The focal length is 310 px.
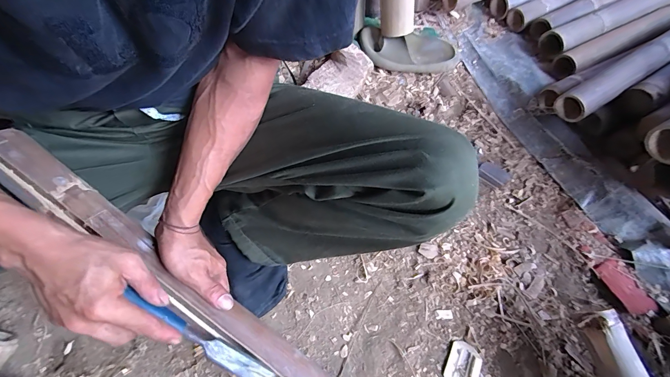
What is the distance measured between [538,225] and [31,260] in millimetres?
717

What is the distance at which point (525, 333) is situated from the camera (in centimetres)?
50.2

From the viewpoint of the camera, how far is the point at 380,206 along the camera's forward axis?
0.978 ft

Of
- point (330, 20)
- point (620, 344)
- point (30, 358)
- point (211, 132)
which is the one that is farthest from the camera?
point (30, 358)

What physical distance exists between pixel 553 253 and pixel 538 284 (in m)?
0.069

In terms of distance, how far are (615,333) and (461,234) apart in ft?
0.797

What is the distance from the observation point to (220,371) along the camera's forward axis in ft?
1.597

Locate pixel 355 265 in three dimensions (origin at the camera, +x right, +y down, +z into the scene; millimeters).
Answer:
(36, 139, 561)

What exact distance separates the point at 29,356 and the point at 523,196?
897 millimetres

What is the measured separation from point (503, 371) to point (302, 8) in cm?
56.7

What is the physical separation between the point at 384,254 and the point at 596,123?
51.0 cm

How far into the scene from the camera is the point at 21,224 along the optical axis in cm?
26.7

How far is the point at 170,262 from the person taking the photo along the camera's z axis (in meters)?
0.357

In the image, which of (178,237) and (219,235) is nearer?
(178,237)

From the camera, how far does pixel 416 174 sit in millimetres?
267

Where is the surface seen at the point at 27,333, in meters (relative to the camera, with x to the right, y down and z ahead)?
(-0.495, 0.234, 0.502)

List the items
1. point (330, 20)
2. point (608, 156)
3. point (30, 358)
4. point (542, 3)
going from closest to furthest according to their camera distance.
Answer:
point (330, 20)
point (30, 358)
point (608, 156)
point (542, 3)

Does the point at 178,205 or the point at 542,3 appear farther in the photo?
the point at 542,3

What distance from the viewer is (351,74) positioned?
0.710m

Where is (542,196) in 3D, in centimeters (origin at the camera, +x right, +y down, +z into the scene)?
(40.2, 1.6, 60.4)

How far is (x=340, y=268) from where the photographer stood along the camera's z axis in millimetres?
557

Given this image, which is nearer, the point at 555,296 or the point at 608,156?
the point at 555,296

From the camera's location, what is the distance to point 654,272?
523 millimetres
